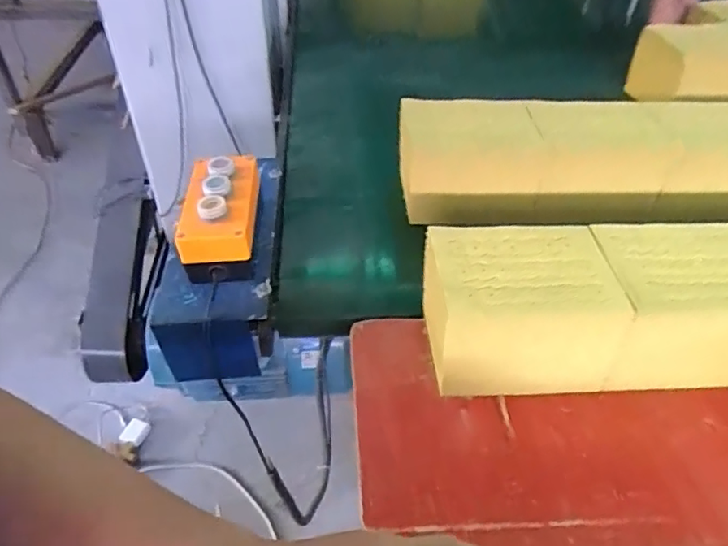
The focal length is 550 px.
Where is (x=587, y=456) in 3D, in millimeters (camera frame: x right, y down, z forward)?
(201, 165, 493)

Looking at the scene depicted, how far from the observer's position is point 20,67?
214.1 centimetres

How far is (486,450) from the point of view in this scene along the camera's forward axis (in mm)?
493

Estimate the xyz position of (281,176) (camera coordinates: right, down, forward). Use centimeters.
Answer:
(-11.0, -12.9, 74.1)

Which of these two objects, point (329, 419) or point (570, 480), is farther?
point (329, 419)

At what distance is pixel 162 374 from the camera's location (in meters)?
1.195

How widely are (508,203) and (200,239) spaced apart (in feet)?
1.241

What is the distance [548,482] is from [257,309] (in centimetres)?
31.8

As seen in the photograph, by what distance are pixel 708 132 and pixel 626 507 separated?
50.8 centimetres

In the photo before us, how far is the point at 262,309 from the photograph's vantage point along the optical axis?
57.0 cm

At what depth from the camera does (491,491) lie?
0.464 metres

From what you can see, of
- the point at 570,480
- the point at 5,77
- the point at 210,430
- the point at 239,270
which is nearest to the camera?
the point at 570,480

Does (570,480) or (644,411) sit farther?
(644,411)

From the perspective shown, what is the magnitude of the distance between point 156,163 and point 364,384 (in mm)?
909

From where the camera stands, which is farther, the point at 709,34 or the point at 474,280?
the point at 709,34

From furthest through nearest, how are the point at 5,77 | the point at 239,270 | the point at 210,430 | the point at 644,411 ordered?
1. the point at 5,77
2. the point at 210,430
3. the point at 239,270
4. the point at 644,411

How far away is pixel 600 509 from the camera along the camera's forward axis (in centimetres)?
46.0

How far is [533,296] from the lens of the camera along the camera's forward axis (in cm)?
48.2

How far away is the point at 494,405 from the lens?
525 millimetres

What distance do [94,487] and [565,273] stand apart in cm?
40.3

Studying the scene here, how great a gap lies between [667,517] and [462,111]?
0.495 meters

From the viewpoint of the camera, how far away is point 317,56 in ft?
3.906

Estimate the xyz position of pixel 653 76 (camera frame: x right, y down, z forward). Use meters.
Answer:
(0.475, -0.322, 0.898)
